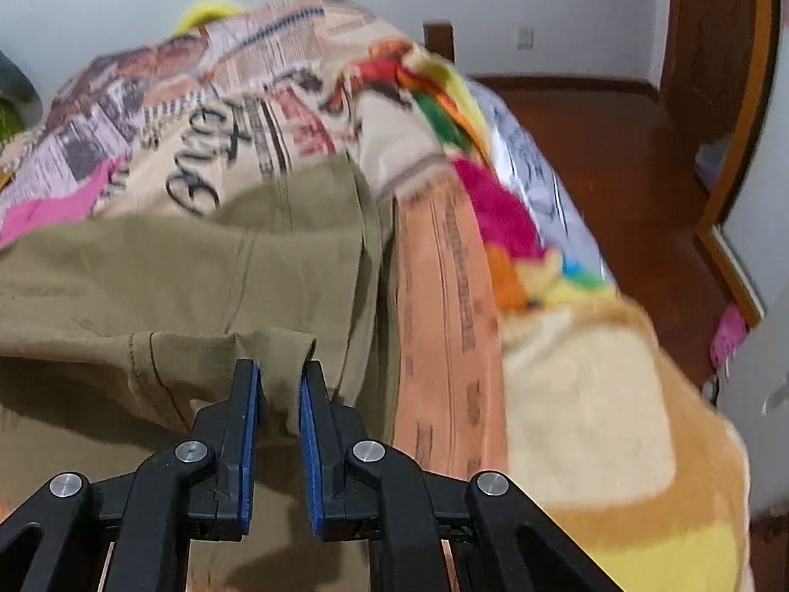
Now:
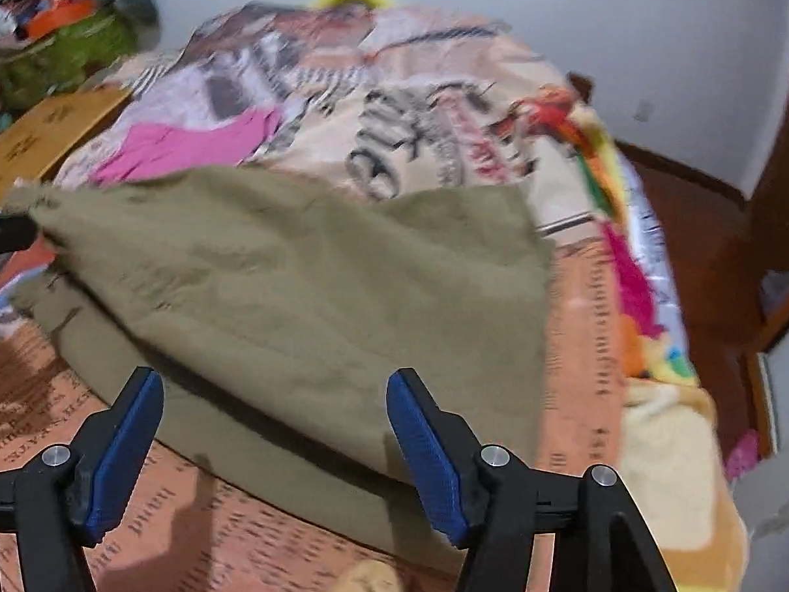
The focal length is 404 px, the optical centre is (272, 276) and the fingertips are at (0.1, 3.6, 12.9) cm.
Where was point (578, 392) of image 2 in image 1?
[441, 351]
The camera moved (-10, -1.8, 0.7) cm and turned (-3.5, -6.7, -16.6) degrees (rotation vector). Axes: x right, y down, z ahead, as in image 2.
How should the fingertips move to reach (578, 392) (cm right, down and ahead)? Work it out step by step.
Match in image 1: (441, 351)
Lens distortion: too large to triangulate
Estimated depth ≈ 21.3 cm
Right of the camera ≈ 21.4 cm
Down from the camera ≈ 8.2 cm
From the fingertips = (right, down, depth) - fingertips = (21.4, 8.2, 21.3) - (0.1, 3.6, 12.9) = (21.3, 4.6, 8.4) cm
Is that point where the fingertips would close? no
